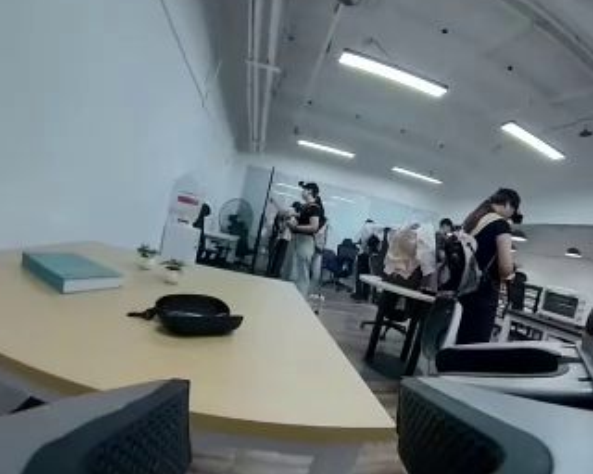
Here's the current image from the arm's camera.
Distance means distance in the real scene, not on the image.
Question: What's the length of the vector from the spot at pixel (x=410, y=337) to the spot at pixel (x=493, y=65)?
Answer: 359.4 cm

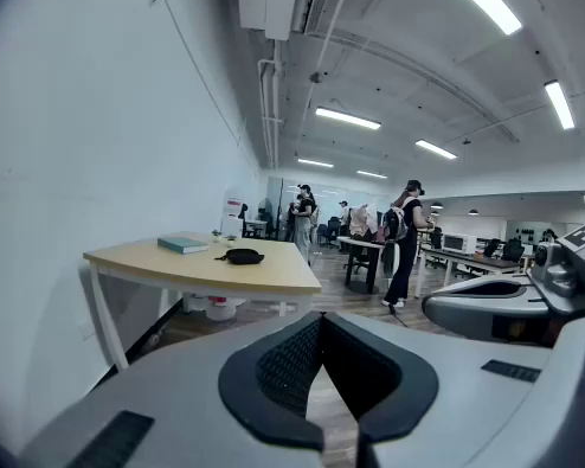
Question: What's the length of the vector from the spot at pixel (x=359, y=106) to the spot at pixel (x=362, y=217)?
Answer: 288.4 cm

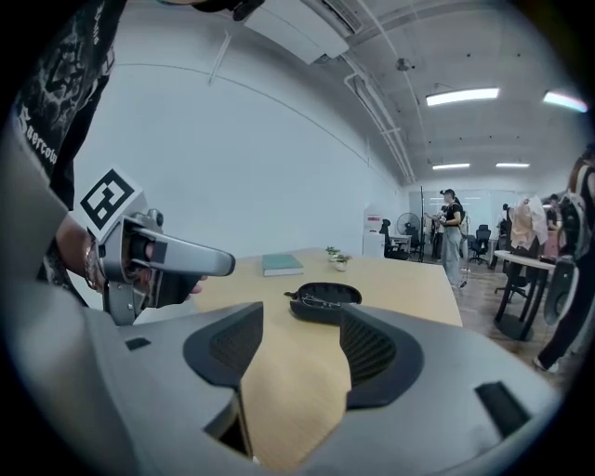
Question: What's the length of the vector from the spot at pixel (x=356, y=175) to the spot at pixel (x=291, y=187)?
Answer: 138.3 cm

